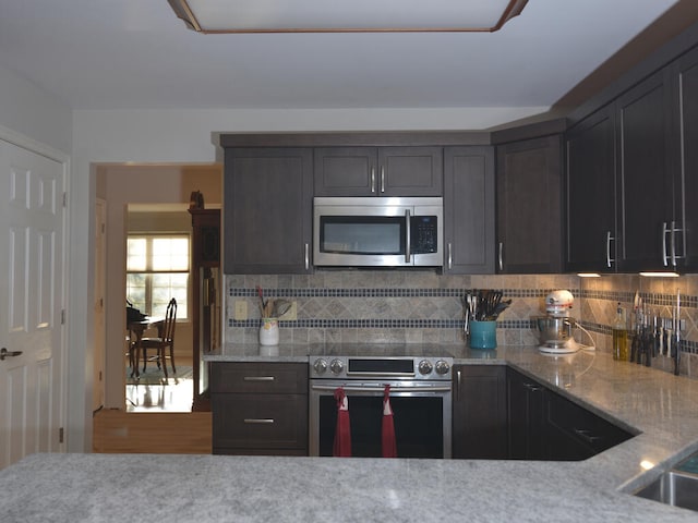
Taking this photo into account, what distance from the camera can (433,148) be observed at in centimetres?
346

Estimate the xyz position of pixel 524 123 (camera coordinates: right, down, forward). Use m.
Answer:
(1.13, -0.89, 3.72)

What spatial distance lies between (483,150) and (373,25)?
136 centimetres

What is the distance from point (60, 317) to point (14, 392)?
617 millimetres

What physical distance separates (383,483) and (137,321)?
6686mm

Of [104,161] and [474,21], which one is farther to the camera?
[104,161]

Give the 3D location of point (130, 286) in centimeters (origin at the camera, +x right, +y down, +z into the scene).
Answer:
(-348, 39, 917)

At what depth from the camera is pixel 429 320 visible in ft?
12.1

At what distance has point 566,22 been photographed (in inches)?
96.0

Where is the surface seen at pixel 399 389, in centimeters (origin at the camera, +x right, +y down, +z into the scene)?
(27, 69, 309)

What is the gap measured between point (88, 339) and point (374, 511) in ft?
10.8

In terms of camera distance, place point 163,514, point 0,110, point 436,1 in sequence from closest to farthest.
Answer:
point 163,514 → point 436,1 → point 0,110

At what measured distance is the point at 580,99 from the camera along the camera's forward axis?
11.7ft

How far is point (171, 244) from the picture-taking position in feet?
30.2

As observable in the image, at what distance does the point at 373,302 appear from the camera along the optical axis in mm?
3715

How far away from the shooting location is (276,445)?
315cm

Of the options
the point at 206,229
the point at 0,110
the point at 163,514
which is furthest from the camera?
the point at 206,229

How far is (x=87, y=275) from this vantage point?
148 inches

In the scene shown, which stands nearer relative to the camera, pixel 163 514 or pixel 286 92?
pixel 163 514

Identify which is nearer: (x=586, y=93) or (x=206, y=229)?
(x=586, y=93)

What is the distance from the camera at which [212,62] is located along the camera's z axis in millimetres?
2930

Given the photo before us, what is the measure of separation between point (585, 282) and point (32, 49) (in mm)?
3328

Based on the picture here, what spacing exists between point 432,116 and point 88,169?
7.45 feet
